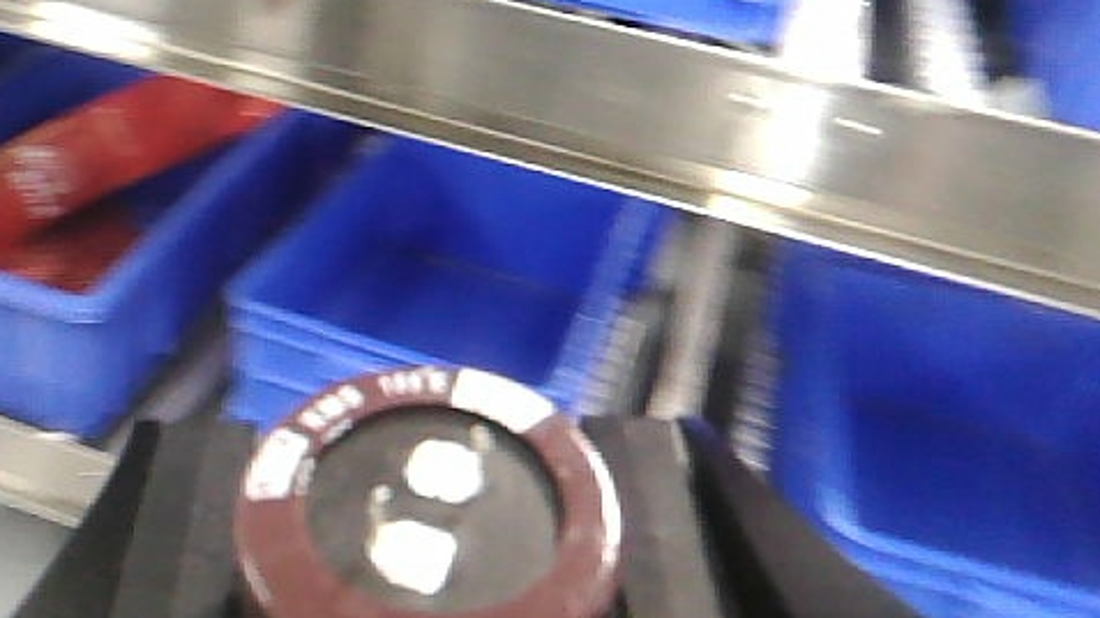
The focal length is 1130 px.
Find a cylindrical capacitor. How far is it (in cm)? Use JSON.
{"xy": [427, 517], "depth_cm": 9.3}
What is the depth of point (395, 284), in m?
1.353
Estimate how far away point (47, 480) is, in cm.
108.8
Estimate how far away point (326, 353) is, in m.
0.943
